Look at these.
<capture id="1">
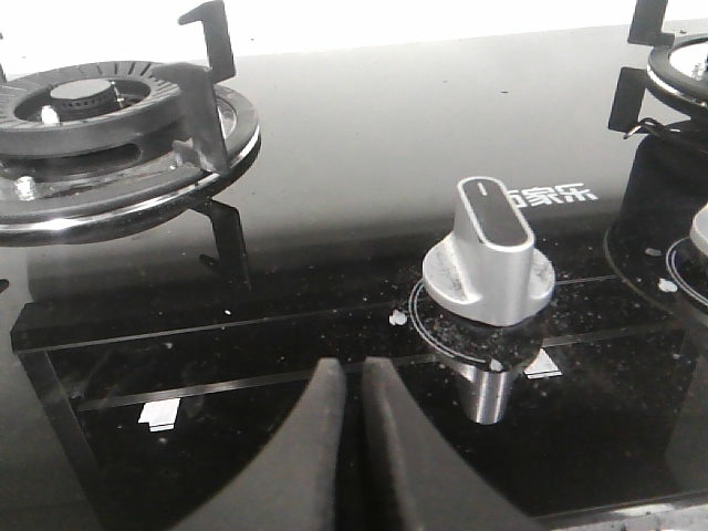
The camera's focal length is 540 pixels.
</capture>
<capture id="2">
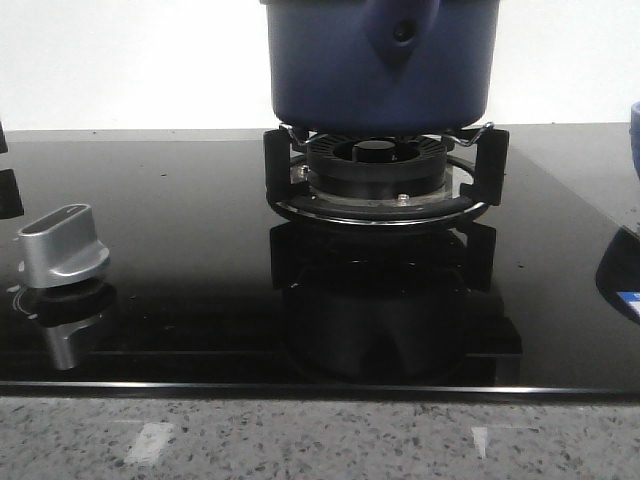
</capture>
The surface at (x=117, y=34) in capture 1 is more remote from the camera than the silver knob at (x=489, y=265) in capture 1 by 37.3cm.
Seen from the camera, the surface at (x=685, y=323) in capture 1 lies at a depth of 18.0cm.
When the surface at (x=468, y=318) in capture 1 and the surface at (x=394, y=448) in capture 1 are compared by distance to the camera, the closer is the surface at (x=394, y=448) in capture 1.
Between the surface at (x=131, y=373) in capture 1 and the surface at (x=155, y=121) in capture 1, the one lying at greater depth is the surface at (x=155, y=121) in capture 1.
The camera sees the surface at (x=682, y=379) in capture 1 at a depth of 16.2cm.
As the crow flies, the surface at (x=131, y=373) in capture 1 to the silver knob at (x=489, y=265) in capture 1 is 11.7cm.
